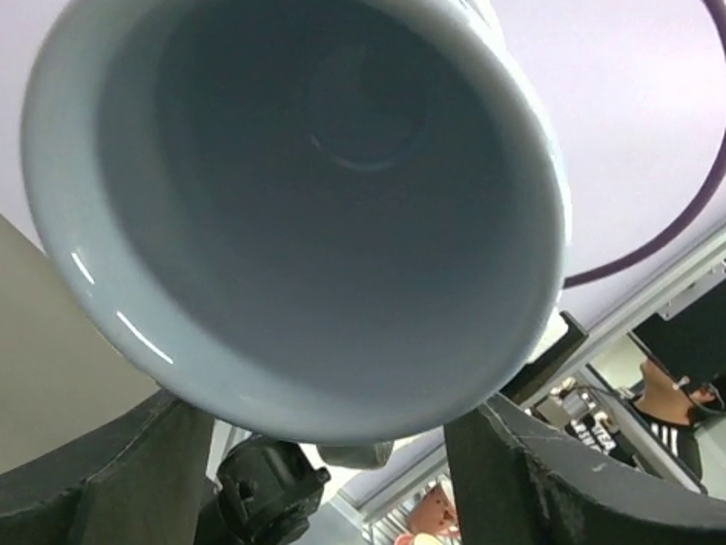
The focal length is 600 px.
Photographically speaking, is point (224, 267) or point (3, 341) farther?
point (3, 341)

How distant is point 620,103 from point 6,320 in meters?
0.724

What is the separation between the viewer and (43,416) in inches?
20.12

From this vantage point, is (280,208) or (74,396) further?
(74,396)

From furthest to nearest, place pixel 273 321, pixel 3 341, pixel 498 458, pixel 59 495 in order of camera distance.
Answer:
pixel 3 341 → pixel 273 321 → pixel 498 458 → pixel 59 495

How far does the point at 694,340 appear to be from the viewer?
0.903 metres

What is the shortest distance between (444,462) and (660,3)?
0.636 metres

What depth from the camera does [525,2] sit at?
702mm

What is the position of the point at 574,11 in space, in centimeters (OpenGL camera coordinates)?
(23.9, 29.5, -70.8)

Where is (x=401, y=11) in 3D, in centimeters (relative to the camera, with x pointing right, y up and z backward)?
(0.4, 2.9, -6.9)

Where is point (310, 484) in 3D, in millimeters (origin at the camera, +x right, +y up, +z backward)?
(-43, -173, -479)

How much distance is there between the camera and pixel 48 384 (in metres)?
0.544

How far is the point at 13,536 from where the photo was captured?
0.052 m

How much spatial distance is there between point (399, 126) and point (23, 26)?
726 mm

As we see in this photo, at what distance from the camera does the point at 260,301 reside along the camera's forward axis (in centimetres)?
11.8

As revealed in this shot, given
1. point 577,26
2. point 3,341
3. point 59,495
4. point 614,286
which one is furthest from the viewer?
point 614,286

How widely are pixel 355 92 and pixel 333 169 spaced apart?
17 millimetres

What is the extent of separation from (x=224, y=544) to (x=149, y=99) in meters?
0.475

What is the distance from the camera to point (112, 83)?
90mm

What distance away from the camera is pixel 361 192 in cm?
13.8

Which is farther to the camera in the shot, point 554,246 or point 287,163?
point 287,163

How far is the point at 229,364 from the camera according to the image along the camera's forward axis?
10.8 centimetres

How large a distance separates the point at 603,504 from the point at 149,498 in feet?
0.213
